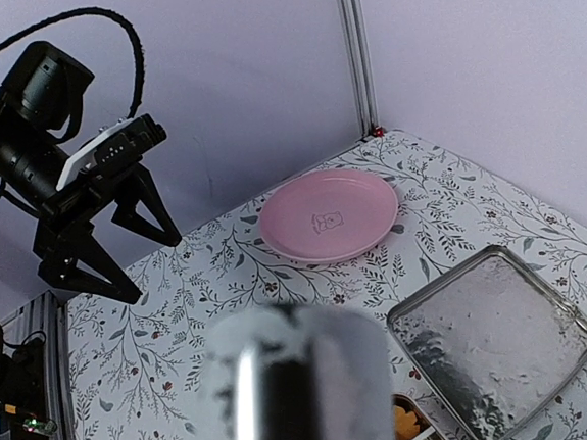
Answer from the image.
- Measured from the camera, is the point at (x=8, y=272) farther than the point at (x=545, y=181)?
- yep
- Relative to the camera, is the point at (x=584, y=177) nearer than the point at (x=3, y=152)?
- nope
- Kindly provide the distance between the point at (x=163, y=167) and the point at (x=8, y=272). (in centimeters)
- About 35.3cm apart.
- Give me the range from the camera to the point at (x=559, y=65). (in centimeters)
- It's 31.2cm away.
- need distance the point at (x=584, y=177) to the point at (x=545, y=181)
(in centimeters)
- Close to 6.7cm.
